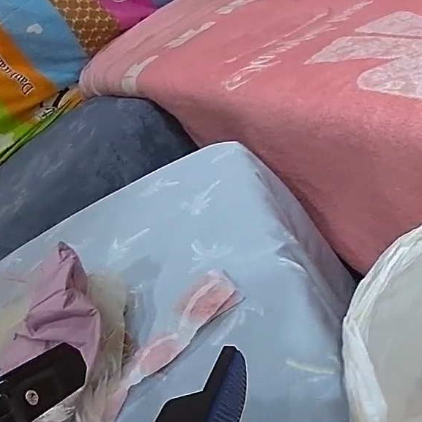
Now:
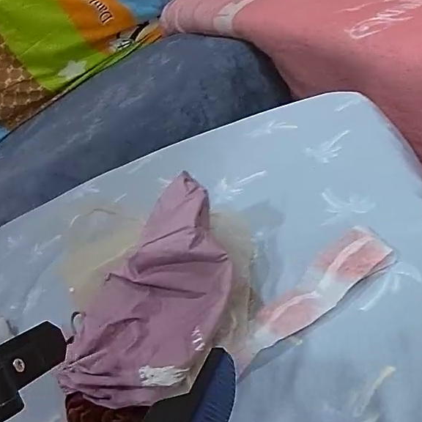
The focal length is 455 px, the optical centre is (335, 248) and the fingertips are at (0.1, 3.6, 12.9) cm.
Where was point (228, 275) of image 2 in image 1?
[98, 326]
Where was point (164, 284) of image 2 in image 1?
[54, 339]
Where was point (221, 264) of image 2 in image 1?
[92, 317]
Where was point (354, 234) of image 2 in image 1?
[206, 278]
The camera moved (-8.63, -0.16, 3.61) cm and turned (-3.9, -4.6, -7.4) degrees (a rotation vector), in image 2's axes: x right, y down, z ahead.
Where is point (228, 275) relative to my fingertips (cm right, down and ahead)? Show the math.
Match in image 1: (98, 326)
Lens distortion: too large to triangulate
Depth ≈ 27.3 cm
Right of the camera ≈ -6.6 cm
Down from the camera ≈ 1.6 cm
From the fingertips = (right, down, depth) - fingertips = (-6.6, 1.6, 27.3) - (0.1, 3.6, 12.9) = (-6.7, -2.0, 14.4) cm
If I closed now, would that point be between the fingertips? no
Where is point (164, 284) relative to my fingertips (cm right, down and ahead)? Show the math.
Match in image 1: (54, 339)
Lens distortion: too large to triangulate
Depth ≈ 27.7 cm
Right of the camera ≈ -11.0 cm
Down from the camera ≈ 2.3 cm
From the fingertips = (right, down, depth) - fingertips = (-11.0, 2.3, 27.7) - (0.1, 3.6, 12.9) = (-11.1, -1.3, 14.8) cm
If I closed now, would that point be between the fingertips? no
